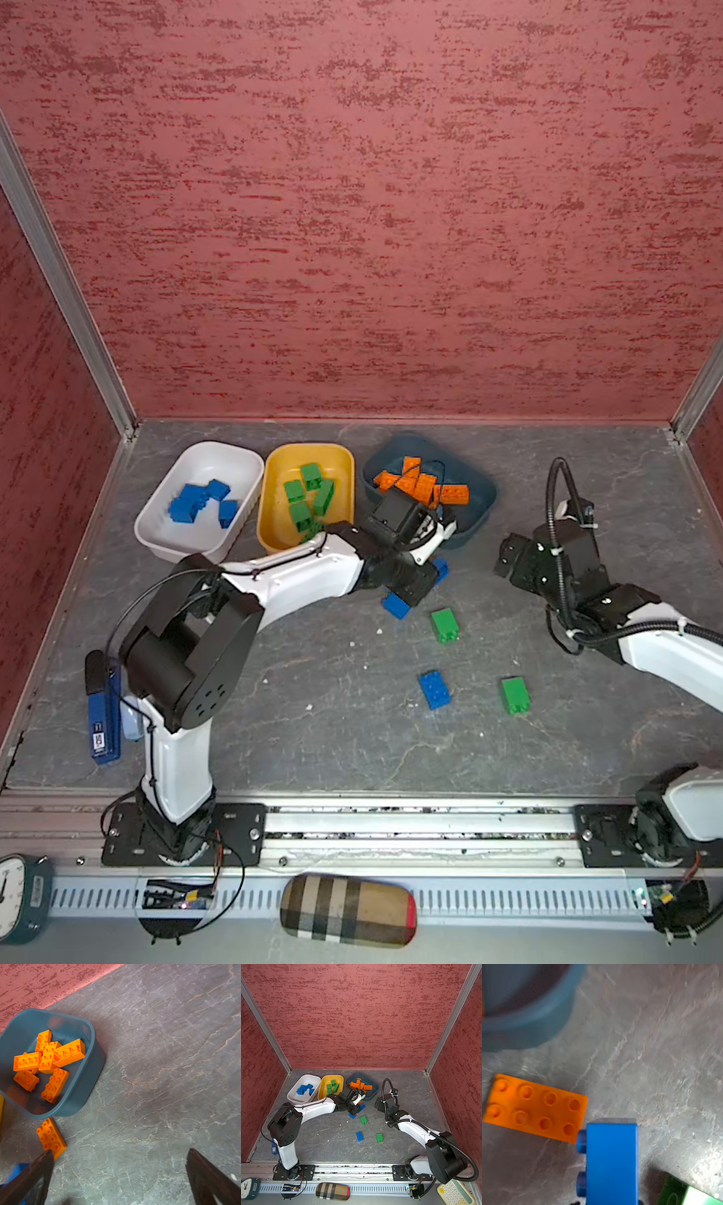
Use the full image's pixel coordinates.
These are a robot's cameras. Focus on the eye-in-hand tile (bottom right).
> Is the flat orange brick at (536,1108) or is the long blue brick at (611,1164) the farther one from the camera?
the flat orange brick
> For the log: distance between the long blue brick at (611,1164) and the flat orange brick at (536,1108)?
roughly 8.2 cm
